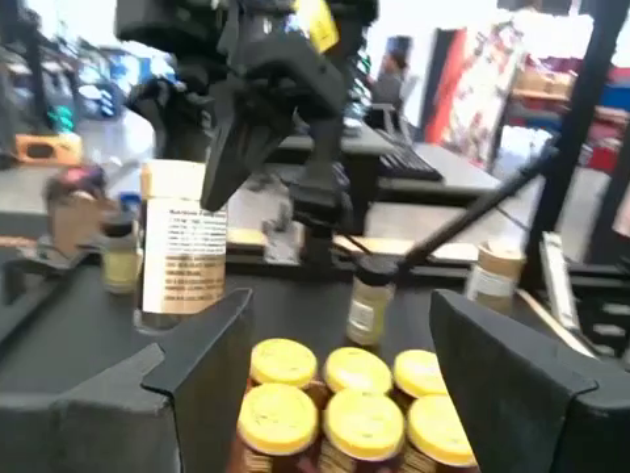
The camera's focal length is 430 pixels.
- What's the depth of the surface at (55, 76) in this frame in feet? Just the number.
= 13.4
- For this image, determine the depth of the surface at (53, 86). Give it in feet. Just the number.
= 13.2
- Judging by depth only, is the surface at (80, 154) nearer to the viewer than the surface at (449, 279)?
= No.
